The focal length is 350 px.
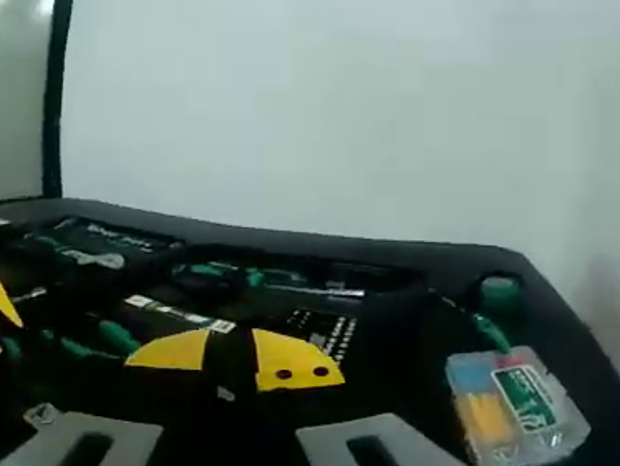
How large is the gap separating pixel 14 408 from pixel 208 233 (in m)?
0.503

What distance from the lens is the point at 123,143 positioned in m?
0.796

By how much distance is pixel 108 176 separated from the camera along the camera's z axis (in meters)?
0.838

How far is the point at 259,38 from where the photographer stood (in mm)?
631

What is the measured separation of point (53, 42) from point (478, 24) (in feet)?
3.925

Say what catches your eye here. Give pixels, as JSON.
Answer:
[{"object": "small clear case", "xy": [509, 403]}]

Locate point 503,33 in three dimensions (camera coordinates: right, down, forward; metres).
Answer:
(0.370, -0.324, 0.487)

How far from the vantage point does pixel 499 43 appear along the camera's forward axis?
0.495 m

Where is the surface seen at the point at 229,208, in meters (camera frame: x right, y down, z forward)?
(-0.173, -0.053, 0.742)

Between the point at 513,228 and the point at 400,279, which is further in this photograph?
the point at 513,228

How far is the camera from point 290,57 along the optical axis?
62.2 cm

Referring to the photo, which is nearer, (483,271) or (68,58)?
(483,271)

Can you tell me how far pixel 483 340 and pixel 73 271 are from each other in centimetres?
37.8

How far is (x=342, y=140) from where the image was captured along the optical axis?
2.080 feet

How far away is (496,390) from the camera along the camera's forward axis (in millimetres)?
179

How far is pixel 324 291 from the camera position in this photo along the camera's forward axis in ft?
1.068

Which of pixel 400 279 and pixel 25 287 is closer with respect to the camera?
pixel 25 287

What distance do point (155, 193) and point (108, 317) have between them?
24.86 inches
